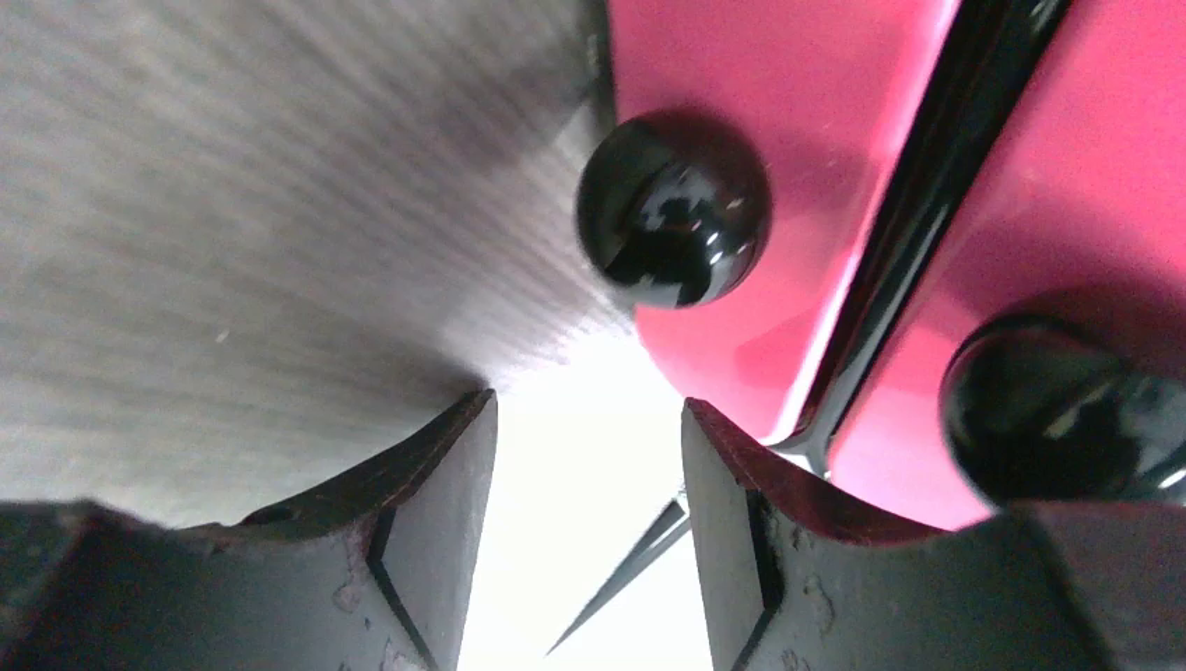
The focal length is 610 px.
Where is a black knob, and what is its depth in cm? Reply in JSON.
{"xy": [673, 195], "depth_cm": 9.5}
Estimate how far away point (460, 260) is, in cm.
12.0
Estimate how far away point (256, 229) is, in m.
0.086
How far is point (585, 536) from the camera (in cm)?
28.9
